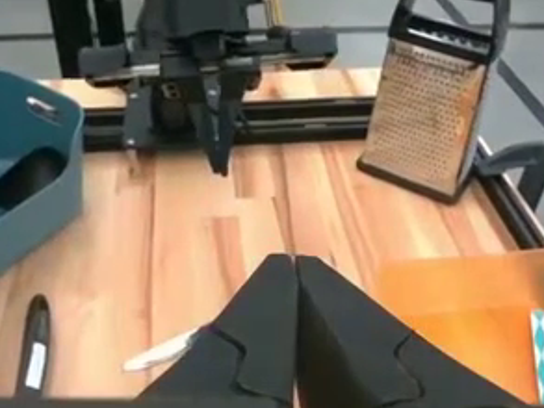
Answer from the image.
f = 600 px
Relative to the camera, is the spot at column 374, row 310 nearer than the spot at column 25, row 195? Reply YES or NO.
YES.

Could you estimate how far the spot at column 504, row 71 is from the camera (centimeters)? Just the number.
274.9

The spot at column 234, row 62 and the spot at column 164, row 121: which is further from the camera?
spot at column 164, row 121

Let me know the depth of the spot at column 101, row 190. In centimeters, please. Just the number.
69.6

